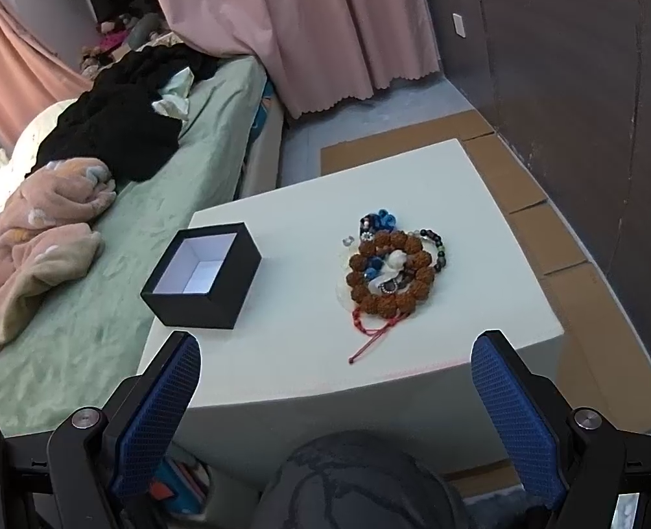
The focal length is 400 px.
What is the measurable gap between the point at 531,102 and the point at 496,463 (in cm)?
90.2

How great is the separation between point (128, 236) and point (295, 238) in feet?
1.166

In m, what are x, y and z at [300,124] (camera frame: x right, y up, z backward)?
(-0.123, 0.676, -1.859)

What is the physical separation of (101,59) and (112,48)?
98 millimetres

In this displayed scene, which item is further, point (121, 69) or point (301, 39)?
point (301, 39)

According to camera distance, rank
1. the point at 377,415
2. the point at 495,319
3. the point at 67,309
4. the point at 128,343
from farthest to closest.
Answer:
the point at 67,309 > the point at 128,343 > the point at 377,415 > the point at 495,319

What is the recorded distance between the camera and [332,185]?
57.3cm

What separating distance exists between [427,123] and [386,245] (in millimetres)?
1291

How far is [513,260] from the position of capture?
0.364 meters

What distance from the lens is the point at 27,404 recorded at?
0.433m

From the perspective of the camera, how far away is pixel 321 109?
176.4 cm

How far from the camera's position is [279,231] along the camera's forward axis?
530 mm

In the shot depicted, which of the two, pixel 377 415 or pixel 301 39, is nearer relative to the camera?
pixel 377 415

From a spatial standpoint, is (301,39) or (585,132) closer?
(585,132)

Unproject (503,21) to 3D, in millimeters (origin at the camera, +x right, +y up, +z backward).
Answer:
(504, 677, -893)

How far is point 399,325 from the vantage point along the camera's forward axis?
0.364 m

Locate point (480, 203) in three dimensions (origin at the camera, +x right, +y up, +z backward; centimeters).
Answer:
(18.0, 6.9, -43.9)

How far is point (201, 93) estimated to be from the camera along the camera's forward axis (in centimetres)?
124.7

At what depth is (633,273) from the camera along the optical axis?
2.096ft

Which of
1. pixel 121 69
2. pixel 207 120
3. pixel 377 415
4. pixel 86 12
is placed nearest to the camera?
pixel 377 415

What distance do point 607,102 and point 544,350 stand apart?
1.893 feet

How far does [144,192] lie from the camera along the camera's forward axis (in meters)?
0.789

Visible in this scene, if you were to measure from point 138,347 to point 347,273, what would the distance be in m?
0.274
